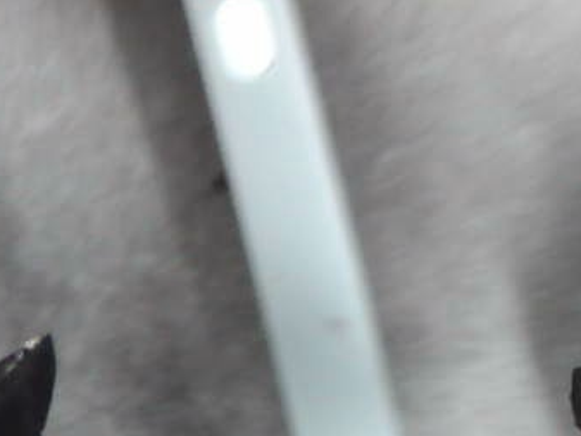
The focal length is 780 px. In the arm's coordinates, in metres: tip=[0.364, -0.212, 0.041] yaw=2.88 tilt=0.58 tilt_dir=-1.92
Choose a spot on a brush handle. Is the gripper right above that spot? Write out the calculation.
Brush handle: pixel (283, 238)
Going straight down, the gripper lands at: (315, 365)
Error right in the picture ~ -0.006 m
Error up in the picture ~ 0.025 m
Picture right, in the arm's axes = (cos(yaw), sin(yaw)) = (cos(2.88), sin(2.88)) = (-0.966, 0.259)
Picture up, in the arm's axes = (-sin(yaw), cos(yaw)) = (-0.259, -0.966)
Move = error right * picture right + error up * picture up = -0.006 * (-0.966, 0.259) + 0.025 * (-0.259, -0.966) = (-0.001, -0.026) m
Target = tip + move = (0.364, -0.212) + (-0.001, -0.026) = (0.363, -0.238) m
Length of the move = sqrt((-0.001)**2 + (-0.026)**2) = 0.026 m
Lined up (within 0.02 m)? 0.026 >= 0.02, so no
